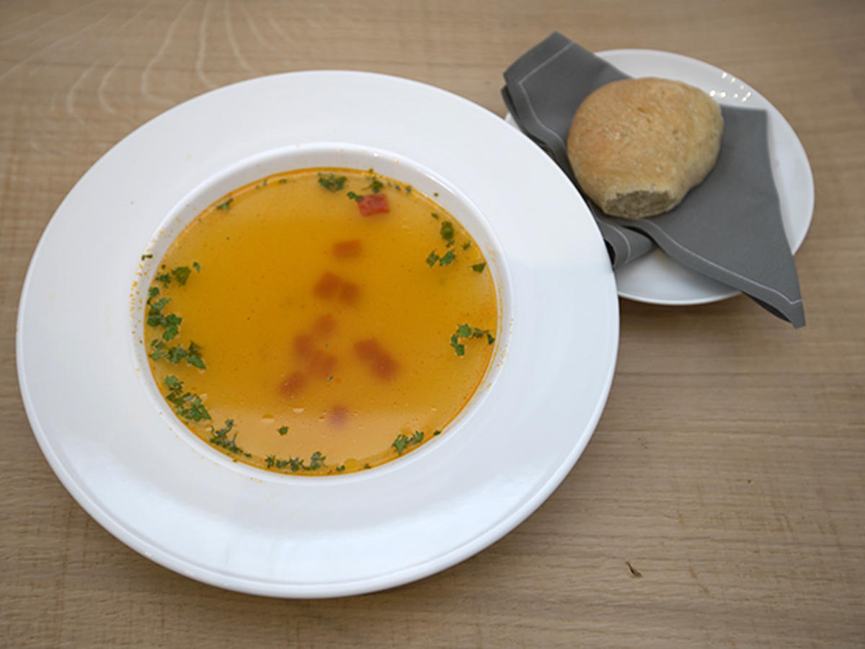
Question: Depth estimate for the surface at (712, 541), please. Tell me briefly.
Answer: About 421mm from the camera.

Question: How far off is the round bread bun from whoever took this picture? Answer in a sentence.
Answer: Its depth is about 459mm.

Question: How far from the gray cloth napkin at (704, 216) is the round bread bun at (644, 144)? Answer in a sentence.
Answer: I'd say 50mm.

